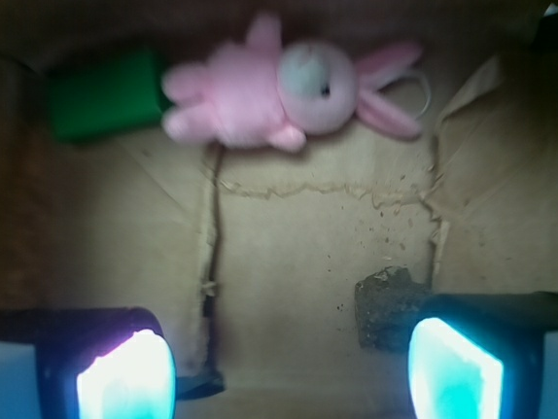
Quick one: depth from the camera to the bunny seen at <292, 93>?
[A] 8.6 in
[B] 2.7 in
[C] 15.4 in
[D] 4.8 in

D

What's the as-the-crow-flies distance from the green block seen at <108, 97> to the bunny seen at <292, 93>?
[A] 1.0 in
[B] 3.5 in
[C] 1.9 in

B

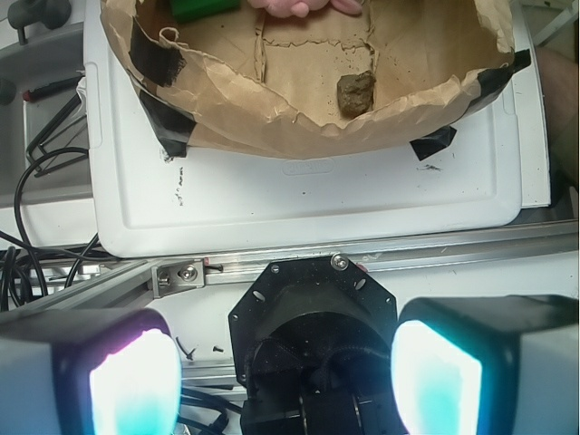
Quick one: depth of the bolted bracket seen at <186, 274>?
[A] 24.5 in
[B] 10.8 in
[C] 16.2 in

B

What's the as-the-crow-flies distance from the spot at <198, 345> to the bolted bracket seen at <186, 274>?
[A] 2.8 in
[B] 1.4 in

A

